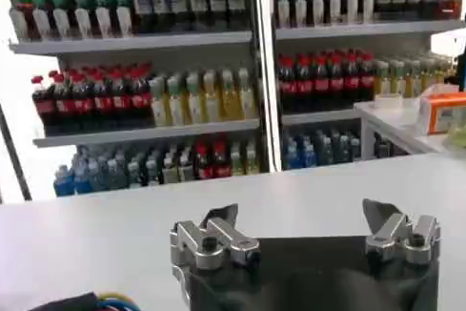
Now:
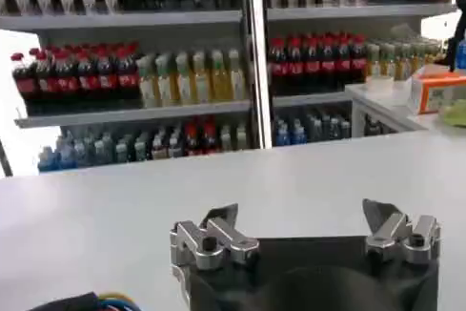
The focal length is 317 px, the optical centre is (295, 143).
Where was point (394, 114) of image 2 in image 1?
[403, 134]
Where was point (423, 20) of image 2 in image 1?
[433, 36]
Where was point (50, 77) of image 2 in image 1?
[67, 99]
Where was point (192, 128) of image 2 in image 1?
[202, 146]
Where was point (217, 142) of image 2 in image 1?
[227, 160]
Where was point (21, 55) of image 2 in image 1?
[41, 78]
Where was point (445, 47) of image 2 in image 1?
[455, 63]
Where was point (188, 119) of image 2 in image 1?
[198, 137]
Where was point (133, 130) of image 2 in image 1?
[145, 148]
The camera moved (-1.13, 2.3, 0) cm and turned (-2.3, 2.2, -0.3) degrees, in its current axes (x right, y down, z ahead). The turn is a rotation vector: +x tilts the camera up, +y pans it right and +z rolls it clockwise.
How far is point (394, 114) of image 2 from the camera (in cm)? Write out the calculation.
Match in image 1: (403, 134)
Lens distortion: small
With the camera's turn undone = (403, 134) rotated by (2.3, -2.2, 0.3) degrees = (390, 122)
Shift in y = 122 - 114 = 8 px, too small to triangulate
Depth by eye ≈ 89.2 cm
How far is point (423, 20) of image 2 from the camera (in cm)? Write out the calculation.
Match in image 1: (433, 36)
Lens distortion: small
With the camera's turn undone = (433, 36) rotated by (2.3, -2.2, 0.3) degrees = (421, 24)
Shift in y = 24 - 20 = 4 px, too small to triangulate
Depth by eye ≈ 173.2 cm
